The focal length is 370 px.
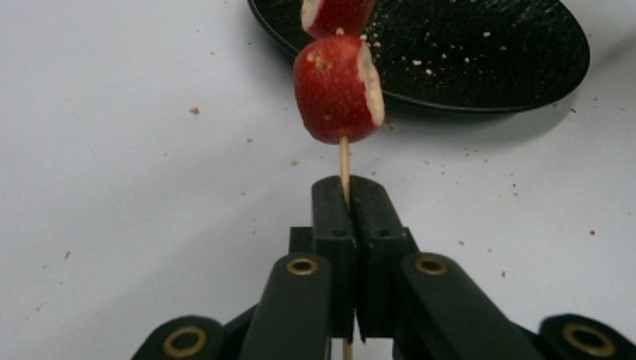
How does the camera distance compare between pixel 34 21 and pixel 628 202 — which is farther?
pixel 34 21

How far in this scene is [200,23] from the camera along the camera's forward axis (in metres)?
0.224

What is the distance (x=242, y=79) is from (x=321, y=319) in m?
0.165

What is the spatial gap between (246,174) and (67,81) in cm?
10.6

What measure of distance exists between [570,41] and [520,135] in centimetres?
7.9

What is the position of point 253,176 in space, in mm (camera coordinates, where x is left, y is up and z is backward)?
(28, 1, -158)

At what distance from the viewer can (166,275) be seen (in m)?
0.127

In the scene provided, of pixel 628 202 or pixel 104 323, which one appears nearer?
pixel 104 323

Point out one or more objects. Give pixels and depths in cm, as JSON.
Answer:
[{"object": "plate", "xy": [476, 40], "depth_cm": 23.5}]

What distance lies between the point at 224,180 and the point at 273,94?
60mm

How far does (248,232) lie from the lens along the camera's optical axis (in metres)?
0.142

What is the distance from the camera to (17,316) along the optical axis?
0.369 feet

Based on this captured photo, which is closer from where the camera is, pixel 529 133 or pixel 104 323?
pixel 104 323

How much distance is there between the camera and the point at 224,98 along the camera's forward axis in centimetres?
18.6

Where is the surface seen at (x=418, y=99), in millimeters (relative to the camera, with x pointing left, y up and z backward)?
(-45, 36, -168)

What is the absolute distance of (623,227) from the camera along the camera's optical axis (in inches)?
6.63

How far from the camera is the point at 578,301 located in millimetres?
143

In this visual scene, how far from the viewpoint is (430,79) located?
0.197m
